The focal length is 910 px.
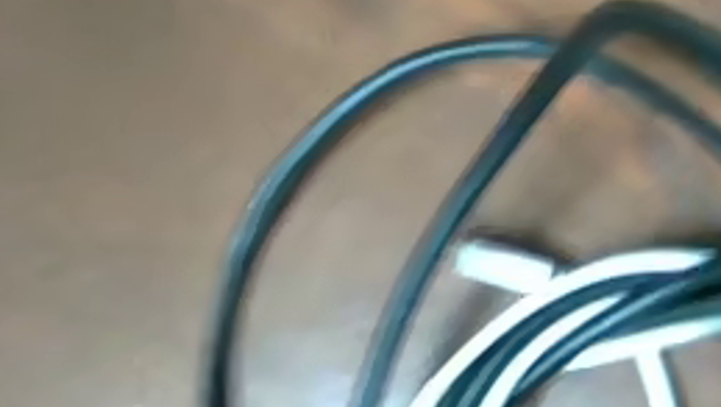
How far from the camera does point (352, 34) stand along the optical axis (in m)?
0.204

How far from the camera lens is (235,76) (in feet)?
0.700

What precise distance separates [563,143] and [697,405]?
0.191 ft

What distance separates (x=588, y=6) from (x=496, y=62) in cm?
2.2

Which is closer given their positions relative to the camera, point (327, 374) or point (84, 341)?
point (327, 374)

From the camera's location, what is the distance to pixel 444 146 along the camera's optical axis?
0.626 ft

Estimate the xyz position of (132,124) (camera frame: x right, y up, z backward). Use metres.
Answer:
(-0.051, 0.018, -0.222)

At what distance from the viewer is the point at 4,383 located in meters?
0.223

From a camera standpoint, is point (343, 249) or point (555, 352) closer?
point (555, 352)

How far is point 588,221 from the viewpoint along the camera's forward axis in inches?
6.93

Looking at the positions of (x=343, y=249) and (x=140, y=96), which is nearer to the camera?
(x=343, y=249)

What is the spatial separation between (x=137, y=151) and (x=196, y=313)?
4.1cm

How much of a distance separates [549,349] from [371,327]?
4.6 cm

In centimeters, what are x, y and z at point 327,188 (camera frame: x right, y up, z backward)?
(-0.6, 0.3, -20.0)

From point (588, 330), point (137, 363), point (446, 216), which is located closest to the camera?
point (588, 330)

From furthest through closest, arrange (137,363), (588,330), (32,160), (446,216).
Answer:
1. (32,160)
2. (137,363)
3. (446,216)
4. (588,330)

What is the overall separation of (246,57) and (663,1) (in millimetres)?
93

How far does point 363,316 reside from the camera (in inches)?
7.52

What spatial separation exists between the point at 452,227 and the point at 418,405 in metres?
0.040

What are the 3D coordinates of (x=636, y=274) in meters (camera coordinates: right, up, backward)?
(0.048, -0.012, -0.151)

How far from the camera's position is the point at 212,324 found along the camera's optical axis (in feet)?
0.670

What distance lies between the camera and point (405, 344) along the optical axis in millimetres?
186

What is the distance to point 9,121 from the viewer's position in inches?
9.28
